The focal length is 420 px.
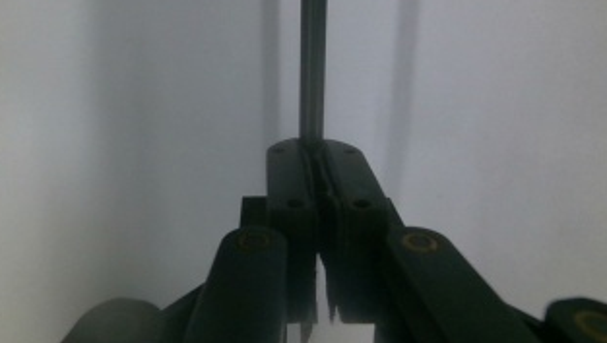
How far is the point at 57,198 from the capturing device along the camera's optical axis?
0.157 m

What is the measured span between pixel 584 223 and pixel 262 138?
0.391 feet

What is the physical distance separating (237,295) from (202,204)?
10.4 centimetres

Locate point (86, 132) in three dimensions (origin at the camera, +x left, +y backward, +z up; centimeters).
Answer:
(8.2, -15.1, 1.5)

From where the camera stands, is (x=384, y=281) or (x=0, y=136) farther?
(x=0, y=136)

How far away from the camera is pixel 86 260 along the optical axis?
0.163 m

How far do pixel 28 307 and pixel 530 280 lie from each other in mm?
198

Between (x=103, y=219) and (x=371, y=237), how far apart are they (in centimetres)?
12.2

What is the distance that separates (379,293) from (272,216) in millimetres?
24

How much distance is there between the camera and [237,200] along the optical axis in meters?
0.158

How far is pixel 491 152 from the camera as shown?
0.502 ft

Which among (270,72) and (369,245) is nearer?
(369,245)

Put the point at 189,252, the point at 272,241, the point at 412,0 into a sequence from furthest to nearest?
the point at 189,252 > the point at 412,0 > the point at 272,241

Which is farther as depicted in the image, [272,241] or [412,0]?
[412,0]

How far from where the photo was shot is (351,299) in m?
0.079

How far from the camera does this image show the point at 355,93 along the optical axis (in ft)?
0.488

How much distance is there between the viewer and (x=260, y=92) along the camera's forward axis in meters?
0.149

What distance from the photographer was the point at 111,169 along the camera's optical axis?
155 millimetres

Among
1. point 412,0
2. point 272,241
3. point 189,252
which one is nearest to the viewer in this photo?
point 272,241

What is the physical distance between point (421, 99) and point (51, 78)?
0.441 feet

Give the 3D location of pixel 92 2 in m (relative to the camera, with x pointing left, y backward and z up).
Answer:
(0.075, -0.141, 0.060)

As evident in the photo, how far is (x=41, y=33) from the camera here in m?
0.143

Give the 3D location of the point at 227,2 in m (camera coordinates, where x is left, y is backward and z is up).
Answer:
(0.026, -0.142, 0.059)
